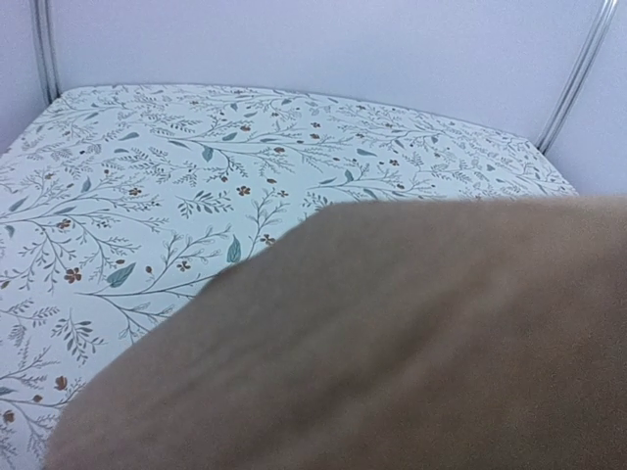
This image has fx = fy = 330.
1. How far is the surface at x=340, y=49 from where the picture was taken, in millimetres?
Roughly 572 millimetres from the viewpoint.
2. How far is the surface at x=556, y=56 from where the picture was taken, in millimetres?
Roughly 579 millimetres from the viewpoint.
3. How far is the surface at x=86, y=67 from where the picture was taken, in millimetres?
Roughly 509 millimetres from the viewpoint.
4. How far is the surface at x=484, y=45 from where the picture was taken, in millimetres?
Roughly 572 millimetres from the viewpoint.
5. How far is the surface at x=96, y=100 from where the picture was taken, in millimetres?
Roughly 493 millimetres from the viewpoint.
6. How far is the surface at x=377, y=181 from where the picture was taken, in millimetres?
Roughly 439 millimetres from the viewpoint.
